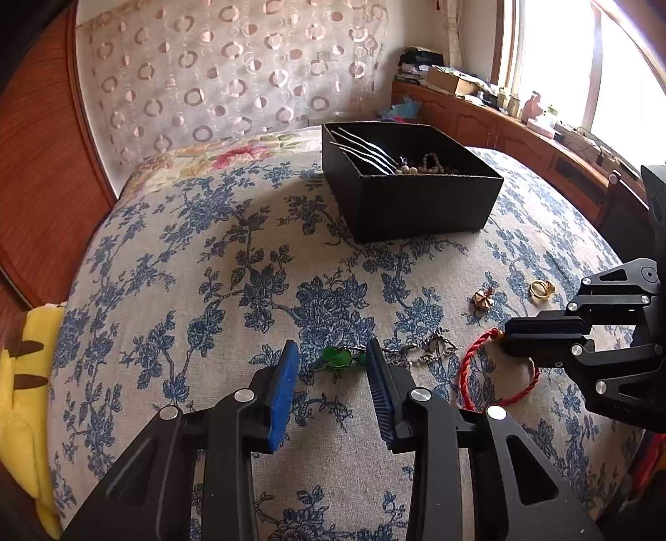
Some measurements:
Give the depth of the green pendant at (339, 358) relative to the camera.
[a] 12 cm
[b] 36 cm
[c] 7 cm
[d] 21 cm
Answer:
a
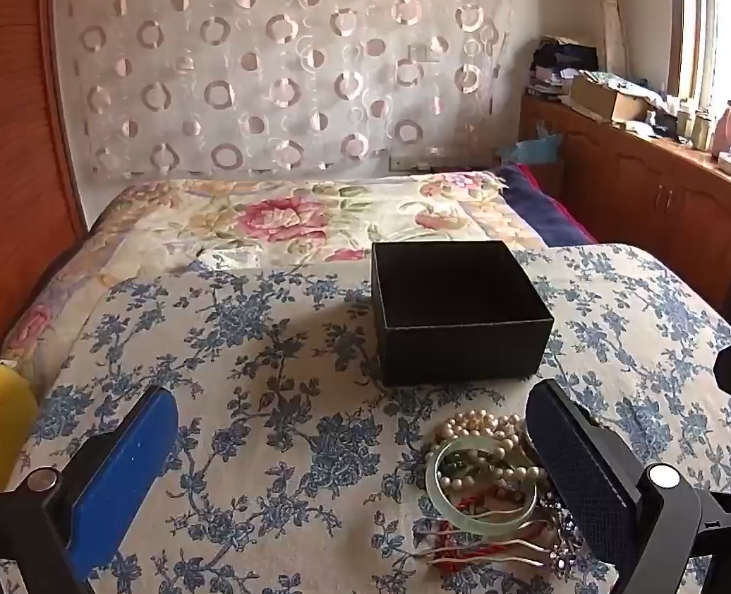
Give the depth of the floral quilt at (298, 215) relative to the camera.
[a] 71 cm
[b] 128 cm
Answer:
b
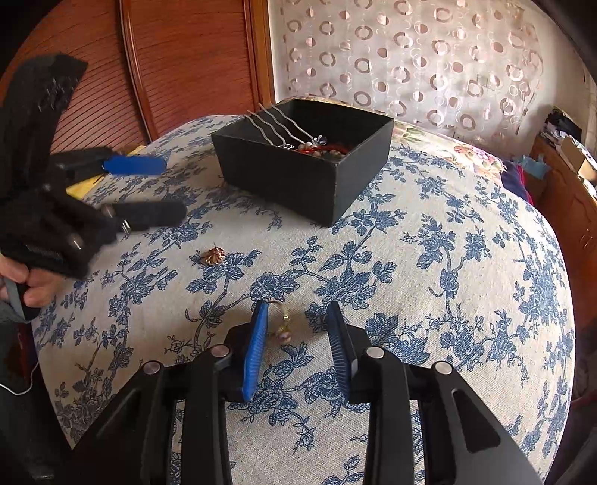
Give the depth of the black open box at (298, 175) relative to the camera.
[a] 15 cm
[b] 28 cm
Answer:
a
